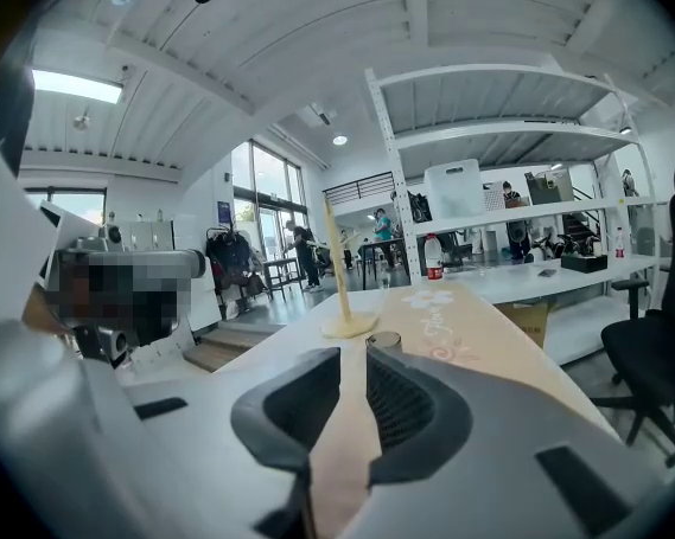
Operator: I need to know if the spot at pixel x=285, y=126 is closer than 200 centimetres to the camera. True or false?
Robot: false
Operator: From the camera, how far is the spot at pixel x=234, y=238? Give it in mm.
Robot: 2734 millimetres
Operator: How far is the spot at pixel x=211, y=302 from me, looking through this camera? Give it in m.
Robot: 2.44 metres
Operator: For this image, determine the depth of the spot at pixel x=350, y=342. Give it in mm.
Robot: 380 millimetres
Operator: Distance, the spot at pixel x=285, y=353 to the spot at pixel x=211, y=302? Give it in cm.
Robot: 275 centimetres
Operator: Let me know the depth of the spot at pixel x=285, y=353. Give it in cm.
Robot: 38 centimetres
